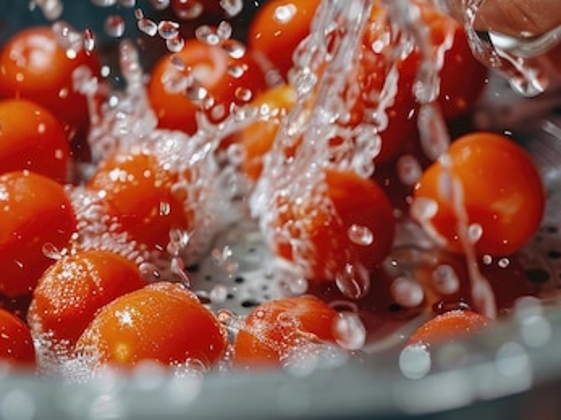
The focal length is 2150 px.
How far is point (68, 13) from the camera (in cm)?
54.9
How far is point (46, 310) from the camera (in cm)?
44.7
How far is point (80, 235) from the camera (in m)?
0.479
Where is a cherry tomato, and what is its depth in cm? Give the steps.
Position in the image: (154, 330)
Opposite edges: (83, 331), (222, 328)
Size in the image = √((222 − 83)² + (331 − 328)²) = 139 px
Physical size ≈ 2.7 cm
Distance = focal length × physical size / size in the image = 2150 × 2.7 / 139 = 41.8 cm
